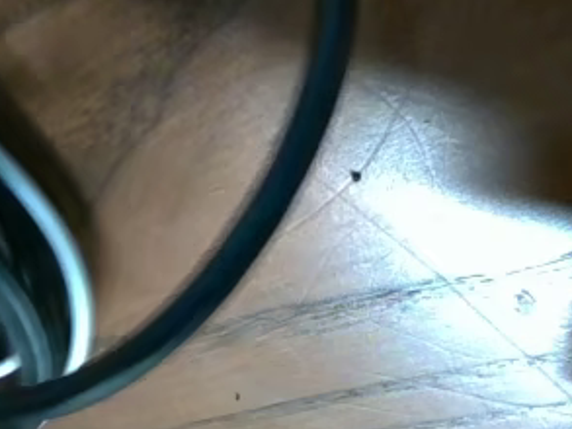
Who is nearer to the camera, the spot at pixel (565, 320) or the spot at pixel (120, 322)?
A) the spot at pixel (120, 322) B) the spot at pixel (565, 320)
=> B)
Report the point-to-point distance between the spot at pixel (188, 149) and the spot at pixel (336, 182). Report lengths in cm.
=> 2.4 cm.
Depth of the spot at pixel (526, 209) from the viewer?
A) 17.3 cm B) 9.4 cm
=> B)
What is the Euclidean distance between the spot at pixel (245, 180) and the spot at pixel (120, 322)?
A) 2.2 cm B) 4.5 cm C) 1.1 cm D) 9.3 cm
=> B)
What's the distance from my viewpoint to the spot at pixel (336, 182)?
A) 5.1 cm B) 37.2 cm C) 19.1 cm D) 9.9 cm
=> D)
